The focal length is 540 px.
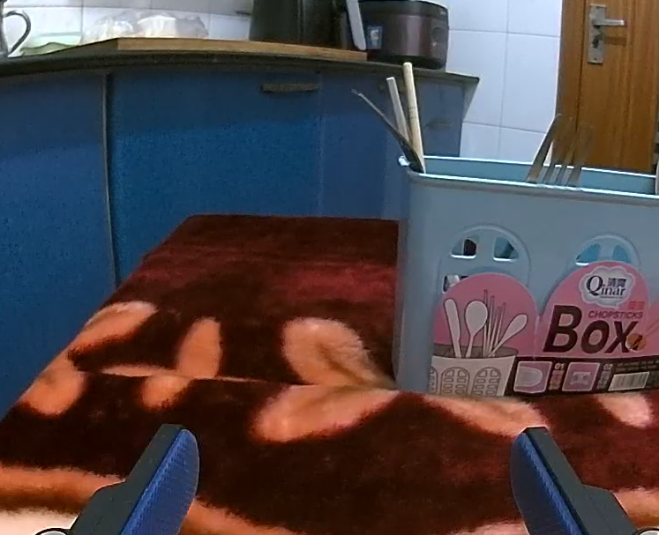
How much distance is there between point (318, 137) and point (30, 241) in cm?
59.6

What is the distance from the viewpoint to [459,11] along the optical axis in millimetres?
1544

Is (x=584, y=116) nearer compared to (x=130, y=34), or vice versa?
(x=130, y=34)

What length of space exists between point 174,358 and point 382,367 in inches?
4.89

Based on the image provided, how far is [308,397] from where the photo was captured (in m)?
0.259

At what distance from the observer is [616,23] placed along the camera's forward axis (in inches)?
50.89

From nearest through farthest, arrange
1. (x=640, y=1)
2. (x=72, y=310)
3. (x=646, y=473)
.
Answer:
(x=646, y=473)
(x=72, y=310)
(x=640, y=1)

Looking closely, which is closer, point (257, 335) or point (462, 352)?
point (462, 352)

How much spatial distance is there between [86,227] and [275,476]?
546 millimetres

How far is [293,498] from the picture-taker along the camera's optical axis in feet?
0.636

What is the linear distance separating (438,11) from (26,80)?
123.2cm

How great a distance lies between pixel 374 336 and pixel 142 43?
0.516m

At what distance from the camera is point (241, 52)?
2.525 feet

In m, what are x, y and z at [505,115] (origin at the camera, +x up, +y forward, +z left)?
(0.471, 1.563, -0.531)

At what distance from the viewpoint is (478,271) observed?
24.7cm

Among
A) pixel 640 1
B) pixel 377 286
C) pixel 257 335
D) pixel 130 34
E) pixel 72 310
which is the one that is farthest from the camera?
pixel 640 1

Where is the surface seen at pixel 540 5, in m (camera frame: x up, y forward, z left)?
(0.786, 1.400, -0.613)

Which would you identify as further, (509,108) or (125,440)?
(509,108)

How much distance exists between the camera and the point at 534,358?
26.0 cm

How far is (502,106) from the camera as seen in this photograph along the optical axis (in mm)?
1561

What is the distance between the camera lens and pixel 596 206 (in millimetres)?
231

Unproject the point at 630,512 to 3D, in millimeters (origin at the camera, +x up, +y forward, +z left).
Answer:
(-95, 174, -117)

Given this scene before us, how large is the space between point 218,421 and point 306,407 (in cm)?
4.2
